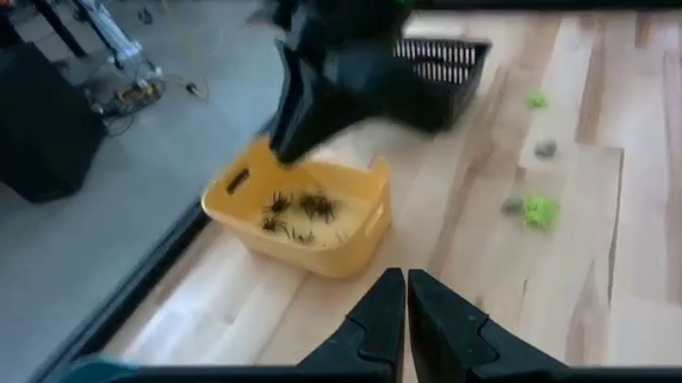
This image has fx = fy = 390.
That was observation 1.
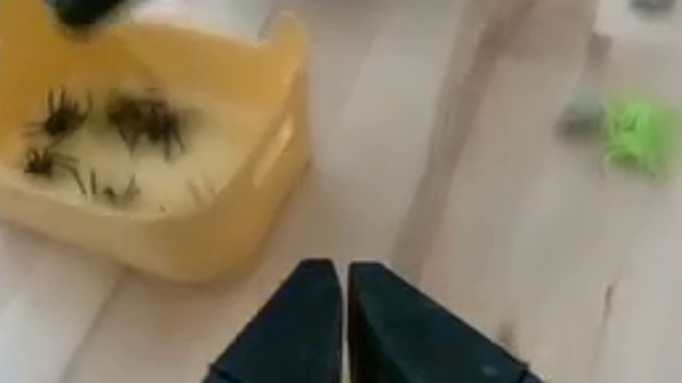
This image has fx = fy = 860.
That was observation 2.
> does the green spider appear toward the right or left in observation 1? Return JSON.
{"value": "right"}
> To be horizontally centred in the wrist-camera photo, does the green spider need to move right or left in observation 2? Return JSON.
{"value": "left"}
